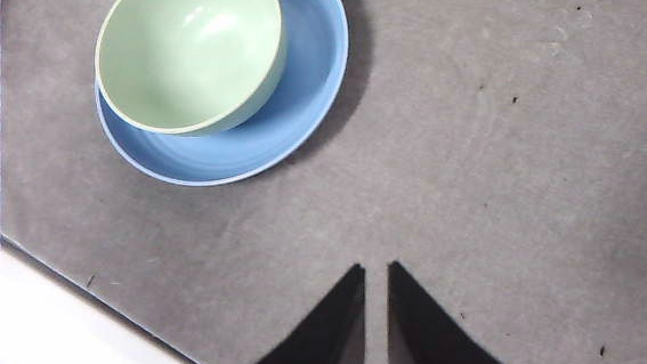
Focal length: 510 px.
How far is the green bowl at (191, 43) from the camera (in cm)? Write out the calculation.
Real span ≈ 13.8 cm
Edges: (97, 43), (285, 43)
Apparent span = 285 − 97 = 188 px
Distance = focal length × real span ÷ apparent span = 510 × 13.8 ÷ 188 = 37.4 cm
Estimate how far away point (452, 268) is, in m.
0.333
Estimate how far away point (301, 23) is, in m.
0.402
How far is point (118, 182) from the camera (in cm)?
39.7
